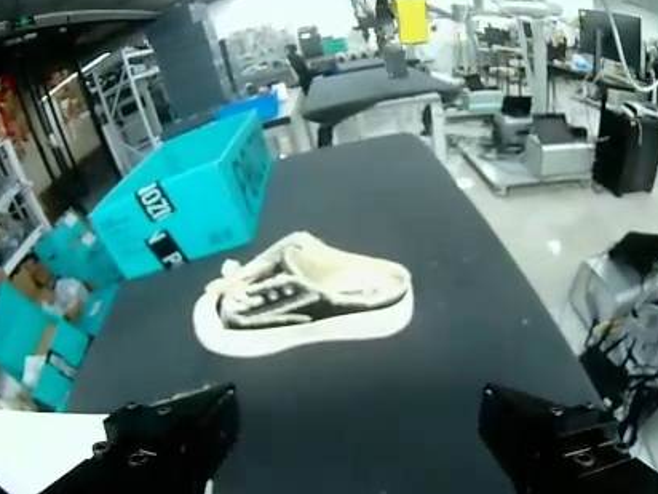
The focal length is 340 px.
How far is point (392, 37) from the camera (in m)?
0.291
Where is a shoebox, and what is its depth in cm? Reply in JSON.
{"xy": [190, 203], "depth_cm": 48.7}
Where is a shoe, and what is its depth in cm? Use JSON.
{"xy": [307, 291], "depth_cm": 31.5}
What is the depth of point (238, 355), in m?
0.374
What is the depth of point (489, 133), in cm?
252.1
